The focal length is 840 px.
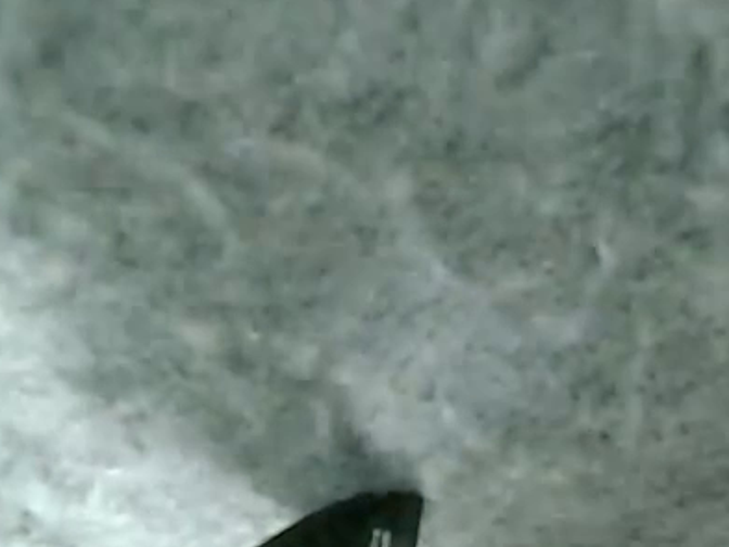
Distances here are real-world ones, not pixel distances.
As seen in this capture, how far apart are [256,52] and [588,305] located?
4.6cm

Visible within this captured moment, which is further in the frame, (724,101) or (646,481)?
(646,481)

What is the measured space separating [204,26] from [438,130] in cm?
2.3

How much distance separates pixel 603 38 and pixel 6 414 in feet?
0.266

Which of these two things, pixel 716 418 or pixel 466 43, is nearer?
pixel 466 43

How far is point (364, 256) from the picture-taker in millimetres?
93

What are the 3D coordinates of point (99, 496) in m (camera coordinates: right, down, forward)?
(-0.035, 0.030, 0.114)

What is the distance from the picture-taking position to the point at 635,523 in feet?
0.394

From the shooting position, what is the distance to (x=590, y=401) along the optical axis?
0.105 metres

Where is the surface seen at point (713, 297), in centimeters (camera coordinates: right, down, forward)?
(4.1, 0.3, 9.6)

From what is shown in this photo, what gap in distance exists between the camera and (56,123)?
8.4 centimetres

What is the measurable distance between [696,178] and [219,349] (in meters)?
0.057

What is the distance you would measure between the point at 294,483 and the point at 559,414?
3.7 centimetres

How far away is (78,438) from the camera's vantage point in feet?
0.355

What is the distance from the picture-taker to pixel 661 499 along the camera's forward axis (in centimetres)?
11.7

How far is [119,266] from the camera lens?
0.094 meters

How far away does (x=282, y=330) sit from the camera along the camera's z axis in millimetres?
99

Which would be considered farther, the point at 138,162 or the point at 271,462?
the point at 271,462

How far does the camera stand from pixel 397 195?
88 mm

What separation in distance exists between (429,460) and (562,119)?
0.167ft

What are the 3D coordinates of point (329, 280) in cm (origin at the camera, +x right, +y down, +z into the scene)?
(-0.4, 0.1, 9.5)
